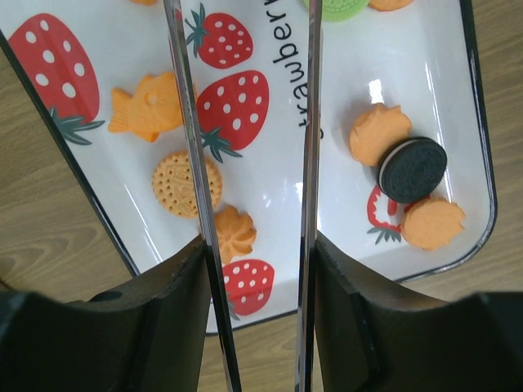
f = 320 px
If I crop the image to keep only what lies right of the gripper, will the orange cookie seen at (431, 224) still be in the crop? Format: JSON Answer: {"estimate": "yes"}
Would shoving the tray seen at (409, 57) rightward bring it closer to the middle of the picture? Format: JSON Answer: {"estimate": "no"}
